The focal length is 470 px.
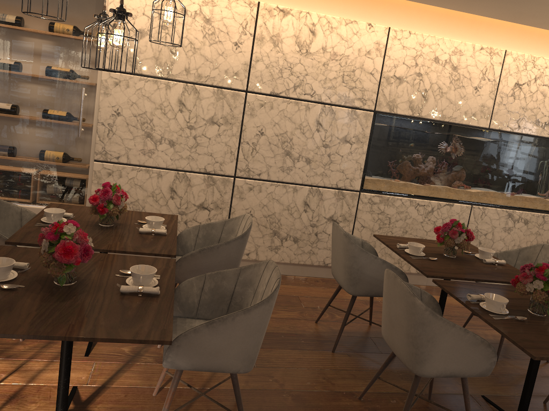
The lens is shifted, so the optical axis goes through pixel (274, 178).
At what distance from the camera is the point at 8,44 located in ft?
12.8

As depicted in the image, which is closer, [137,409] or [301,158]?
[137,409]

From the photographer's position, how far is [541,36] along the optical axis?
4.75 meters

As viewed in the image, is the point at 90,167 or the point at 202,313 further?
the point at 90,167

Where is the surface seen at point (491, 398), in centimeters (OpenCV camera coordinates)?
(139, 142, 304)

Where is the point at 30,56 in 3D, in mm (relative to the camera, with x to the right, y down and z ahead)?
(-2030, -1007, 3946)

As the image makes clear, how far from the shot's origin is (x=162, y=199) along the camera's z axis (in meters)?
4.32

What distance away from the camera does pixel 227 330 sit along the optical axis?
205cm

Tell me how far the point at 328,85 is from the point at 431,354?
2724 mm

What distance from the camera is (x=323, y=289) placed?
14.7ft

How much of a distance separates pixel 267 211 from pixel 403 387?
2017mm

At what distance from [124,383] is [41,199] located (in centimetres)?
217

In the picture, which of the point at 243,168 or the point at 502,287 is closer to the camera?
the point at 502,287

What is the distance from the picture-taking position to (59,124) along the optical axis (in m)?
4.08

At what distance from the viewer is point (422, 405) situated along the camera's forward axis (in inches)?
112

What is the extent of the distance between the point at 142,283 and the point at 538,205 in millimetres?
4497

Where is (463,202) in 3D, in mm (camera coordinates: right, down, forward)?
(1956, 250, 4912)

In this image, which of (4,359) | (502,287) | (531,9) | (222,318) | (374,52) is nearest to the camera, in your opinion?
(222,318)

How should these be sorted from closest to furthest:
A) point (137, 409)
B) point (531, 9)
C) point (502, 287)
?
point (137, 409)
point (502, 287)
point (531, 9)

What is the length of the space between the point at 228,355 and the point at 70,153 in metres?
2.77

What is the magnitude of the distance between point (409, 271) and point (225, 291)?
116 inches

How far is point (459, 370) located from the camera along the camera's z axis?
7.73 ft

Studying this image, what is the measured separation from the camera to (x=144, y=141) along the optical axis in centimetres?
419
